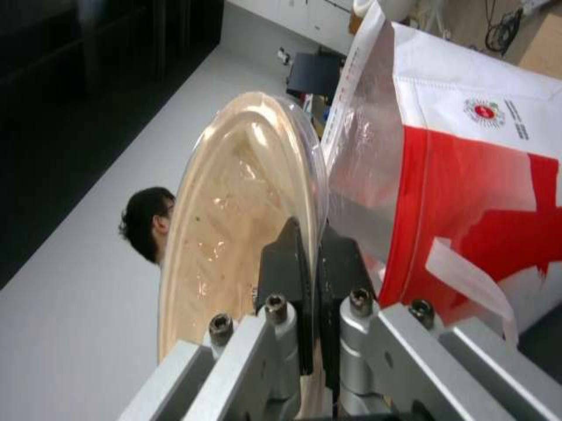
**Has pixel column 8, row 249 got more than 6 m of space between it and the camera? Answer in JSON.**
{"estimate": false}

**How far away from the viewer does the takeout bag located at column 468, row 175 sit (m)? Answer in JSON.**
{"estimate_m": 0.28}

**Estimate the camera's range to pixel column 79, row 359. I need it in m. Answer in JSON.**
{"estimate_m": 2.51}

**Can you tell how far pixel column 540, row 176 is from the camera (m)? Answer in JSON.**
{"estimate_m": 0.29}

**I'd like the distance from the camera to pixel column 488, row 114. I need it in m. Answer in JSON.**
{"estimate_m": 0.32}

